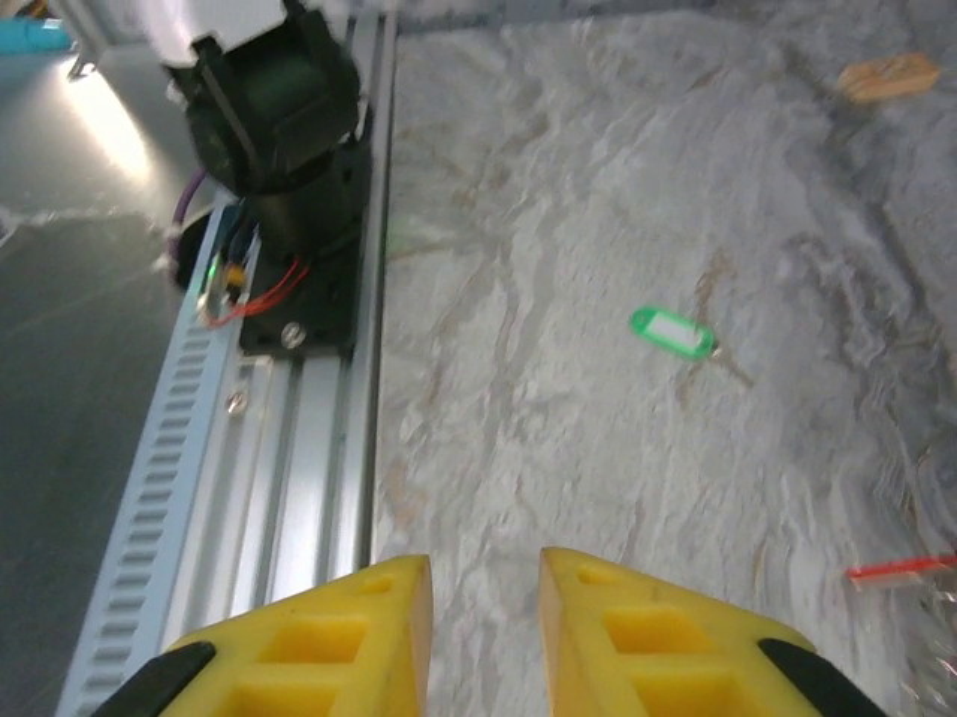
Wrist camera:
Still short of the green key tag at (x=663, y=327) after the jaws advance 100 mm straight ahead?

Yes

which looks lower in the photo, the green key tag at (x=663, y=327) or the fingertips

The fingertips

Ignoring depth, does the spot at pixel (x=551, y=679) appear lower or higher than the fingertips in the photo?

Lower

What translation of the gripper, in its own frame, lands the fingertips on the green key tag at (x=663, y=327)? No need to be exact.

0.11 m to the right, 0.06 m down and 0.25 m forward

